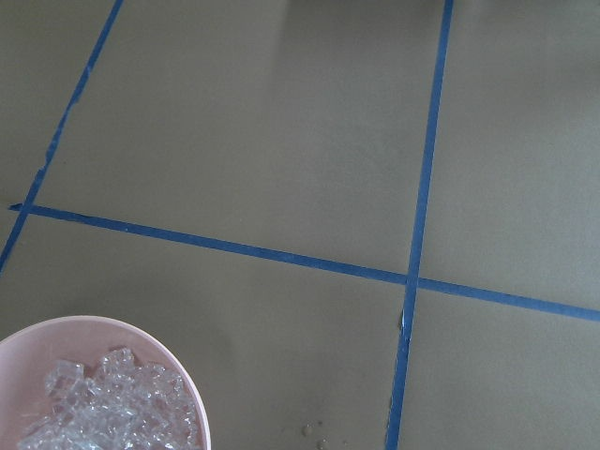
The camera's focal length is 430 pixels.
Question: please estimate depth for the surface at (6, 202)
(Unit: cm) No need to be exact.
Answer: 46 cm.

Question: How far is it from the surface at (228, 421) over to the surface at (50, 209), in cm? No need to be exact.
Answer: 28 cm.

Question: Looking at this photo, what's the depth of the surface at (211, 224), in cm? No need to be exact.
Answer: 44 cm.

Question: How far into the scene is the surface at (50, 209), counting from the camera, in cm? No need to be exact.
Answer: 45 cm.

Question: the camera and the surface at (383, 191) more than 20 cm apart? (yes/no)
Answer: Yes.

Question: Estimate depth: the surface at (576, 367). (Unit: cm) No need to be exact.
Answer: 39 cm.

